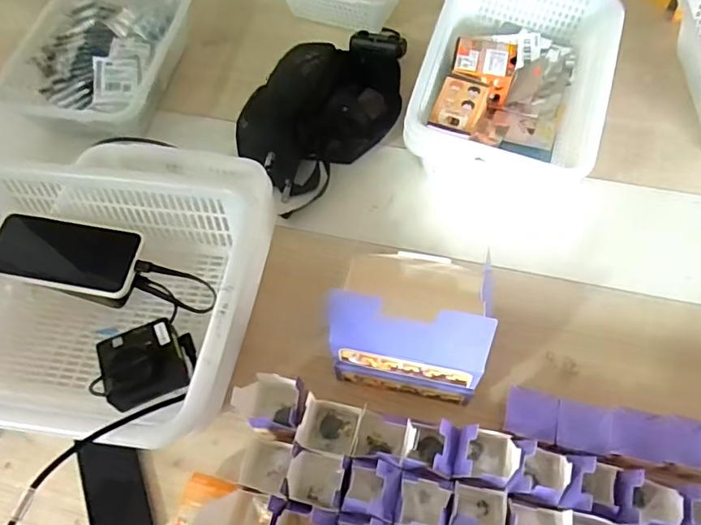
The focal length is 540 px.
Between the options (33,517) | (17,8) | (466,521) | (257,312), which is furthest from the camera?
(17,8)

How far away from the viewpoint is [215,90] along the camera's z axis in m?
1.038

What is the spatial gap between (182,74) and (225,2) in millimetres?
311

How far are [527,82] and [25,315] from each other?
781mm

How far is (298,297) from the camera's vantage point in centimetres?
88.2

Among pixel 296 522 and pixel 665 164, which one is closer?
pixel 296 522

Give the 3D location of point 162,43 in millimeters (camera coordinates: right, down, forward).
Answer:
(-341, -398, 982)

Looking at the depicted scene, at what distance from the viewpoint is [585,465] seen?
596mm

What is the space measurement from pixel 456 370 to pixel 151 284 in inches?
14.37

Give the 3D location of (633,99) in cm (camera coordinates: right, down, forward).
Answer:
(49.2, -28.5, 94.3)

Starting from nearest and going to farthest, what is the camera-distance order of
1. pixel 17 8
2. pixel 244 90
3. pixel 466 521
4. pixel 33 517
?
pixel 466 521 → pixel 33 517 → pixel 244 90 → pixel 17 8

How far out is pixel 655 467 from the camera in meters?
0.652

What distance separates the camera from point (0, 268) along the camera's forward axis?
601mm

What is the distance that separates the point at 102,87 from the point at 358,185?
19.10 inches

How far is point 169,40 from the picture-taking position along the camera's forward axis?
996mm

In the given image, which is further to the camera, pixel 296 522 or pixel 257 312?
pixel 257 312

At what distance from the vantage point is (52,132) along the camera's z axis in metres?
0.999

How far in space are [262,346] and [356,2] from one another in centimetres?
67.4

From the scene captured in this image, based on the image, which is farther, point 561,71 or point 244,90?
point 244,90

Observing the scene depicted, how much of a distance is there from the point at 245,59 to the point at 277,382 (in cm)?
71.9

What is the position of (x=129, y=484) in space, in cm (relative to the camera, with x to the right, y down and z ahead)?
(-28.1, 28.2, 68.9)

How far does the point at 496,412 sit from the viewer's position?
725mm

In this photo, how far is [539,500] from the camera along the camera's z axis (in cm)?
60.2
